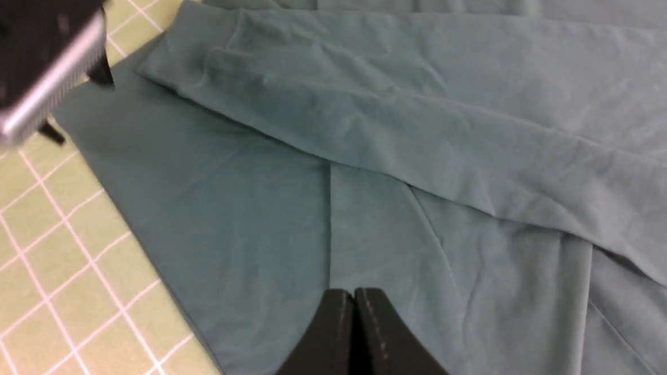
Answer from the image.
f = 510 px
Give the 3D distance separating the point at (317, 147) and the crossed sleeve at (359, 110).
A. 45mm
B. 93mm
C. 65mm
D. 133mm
A
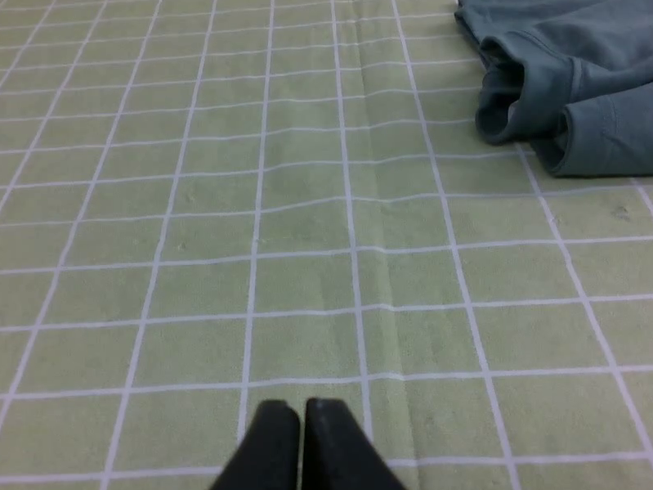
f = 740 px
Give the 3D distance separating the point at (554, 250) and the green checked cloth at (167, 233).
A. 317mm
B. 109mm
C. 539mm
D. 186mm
D
